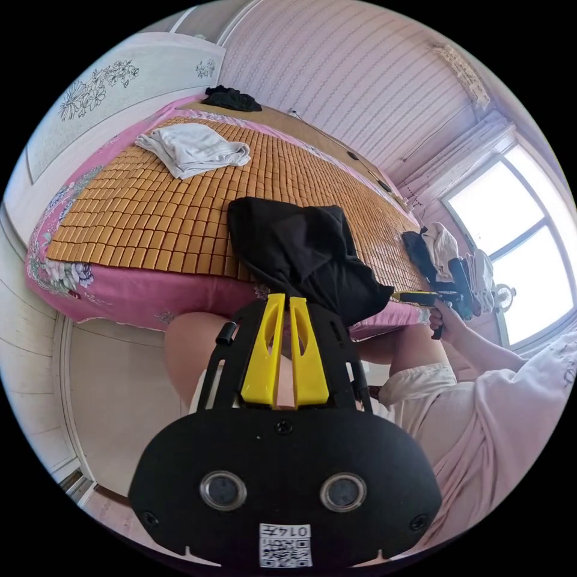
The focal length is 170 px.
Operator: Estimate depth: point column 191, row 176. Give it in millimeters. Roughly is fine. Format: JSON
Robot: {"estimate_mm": 385}
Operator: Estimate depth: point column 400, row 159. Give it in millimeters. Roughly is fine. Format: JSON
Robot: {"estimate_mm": 1794}
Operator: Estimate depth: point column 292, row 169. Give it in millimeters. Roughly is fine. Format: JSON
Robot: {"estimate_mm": 647}
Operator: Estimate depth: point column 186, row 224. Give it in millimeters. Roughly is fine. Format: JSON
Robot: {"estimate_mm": 337}
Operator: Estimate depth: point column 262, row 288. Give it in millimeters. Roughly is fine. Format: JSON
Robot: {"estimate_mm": 379}
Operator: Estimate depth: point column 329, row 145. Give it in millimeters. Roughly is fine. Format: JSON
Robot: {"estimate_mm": 1259}
